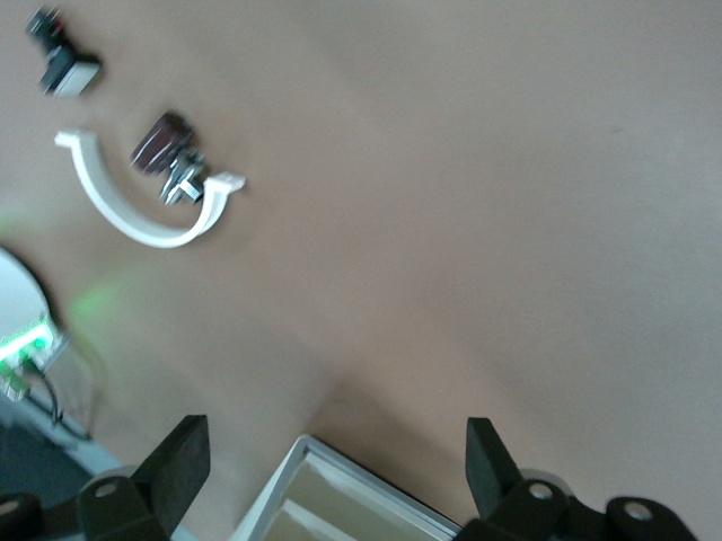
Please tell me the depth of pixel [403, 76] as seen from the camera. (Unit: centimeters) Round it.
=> approximately 32 centimeters
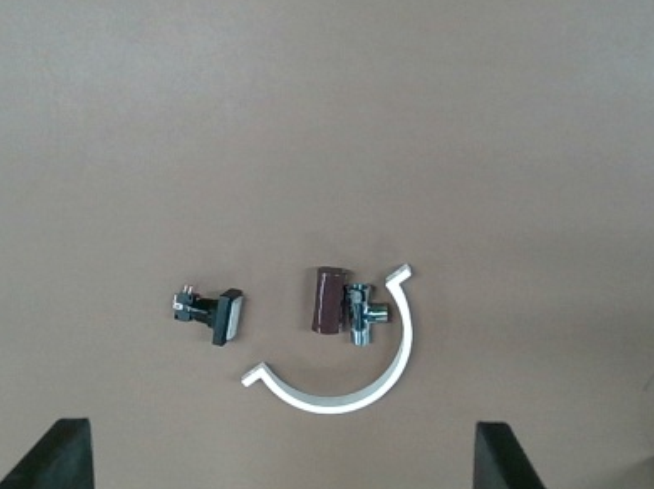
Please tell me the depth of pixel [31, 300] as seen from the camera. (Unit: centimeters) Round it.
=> approximately 66 centimeters
